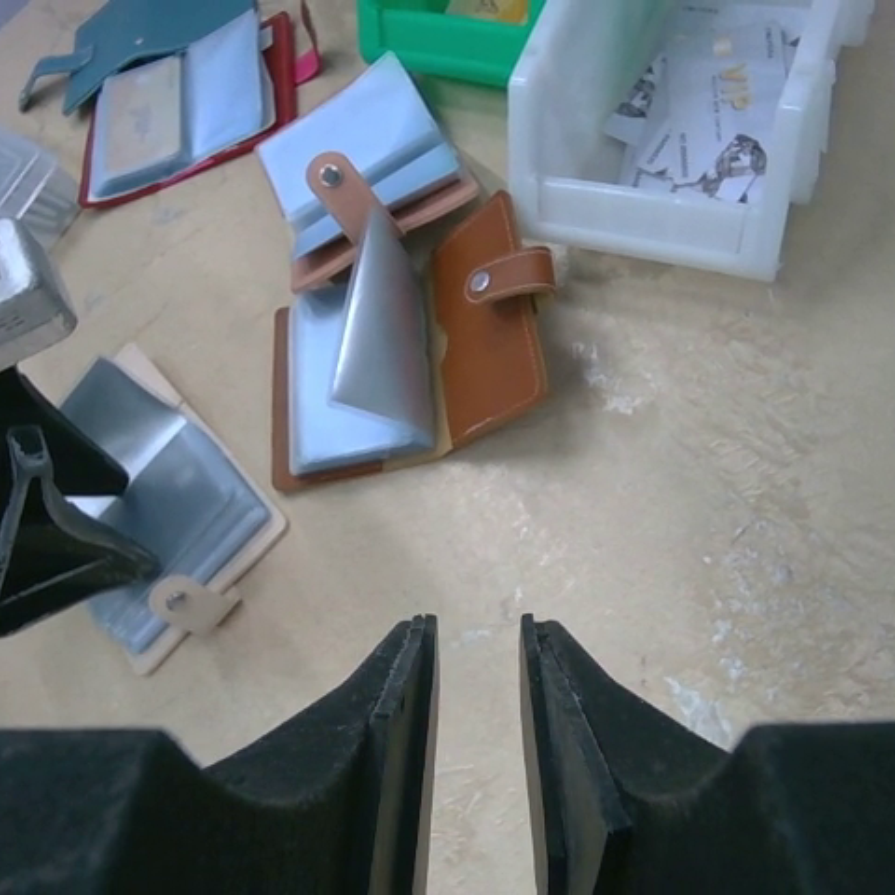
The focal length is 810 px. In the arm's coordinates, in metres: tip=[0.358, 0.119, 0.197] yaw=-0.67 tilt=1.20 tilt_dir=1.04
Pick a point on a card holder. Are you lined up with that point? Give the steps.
Card holder: pixel (489, 278)
Where the gripper would land if it went straight down: (642, 747)
Gap right in the picture: about -0.037 m
Gap up in the picture: about 0.181 m
Picture right, in the arm's axes = (cos(yaw), sin(yaw)) = (cos(-0.67), sin(-0.67)) = (0.784, -0.621)
Picture up, in the arm's axes = (-sin(yaw), cos(yaw)) = (0.621, 0.784)
Move = gap right * picture right + gap up * picture up = -0.037 * (0.784, -0.621) + 0.181 * (0.621, 0.784) = (0.083, 0.165) m
Target = tip + move = (0.358, 0.119) + (0.083, 0.165) = (0.441, 0.284) m
Length of the move = sqrt(0.083^2 + 0.165^2) = 0.185 m
Lined up (within 0.02 m)? 0.185 >= 0.02, so no
